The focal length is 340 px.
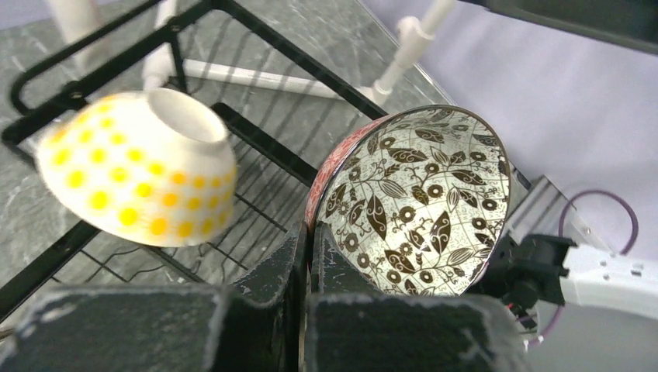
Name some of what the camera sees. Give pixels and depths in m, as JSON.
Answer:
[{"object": "floral bowl", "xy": [415, 205], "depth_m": 0.206}]

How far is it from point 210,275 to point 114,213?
11.07 inches

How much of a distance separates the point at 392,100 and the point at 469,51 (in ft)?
0.615

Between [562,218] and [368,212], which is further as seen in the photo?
[562,218]

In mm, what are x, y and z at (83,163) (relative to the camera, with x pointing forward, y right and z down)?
(173, -128, -13)

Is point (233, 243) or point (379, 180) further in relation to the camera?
point (233, 243)

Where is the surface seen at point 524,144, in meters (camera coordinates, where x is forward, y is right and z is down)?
(0.678, 0.402, -0.089)

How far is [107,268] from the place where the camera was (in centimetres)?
39.0

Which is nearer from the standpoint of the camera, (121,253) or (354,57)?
(121,253)

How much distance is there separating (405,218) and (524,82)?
56.1 cm

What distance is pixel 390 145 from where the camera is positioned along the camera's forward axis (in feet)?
0.618

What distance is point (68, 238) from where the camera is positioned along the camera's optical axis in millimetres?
342

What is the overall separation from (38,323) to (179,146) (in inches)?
6.63

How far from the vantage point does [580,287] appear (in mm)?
392

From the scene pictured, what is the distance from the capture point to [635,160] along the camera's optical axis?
554 millimetres

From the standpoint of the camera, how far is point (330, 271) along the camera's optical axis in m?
0.089

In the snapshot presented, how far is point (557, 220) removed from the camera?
656mm

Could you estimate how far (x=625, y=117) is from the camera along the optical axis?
53.2 centimetres
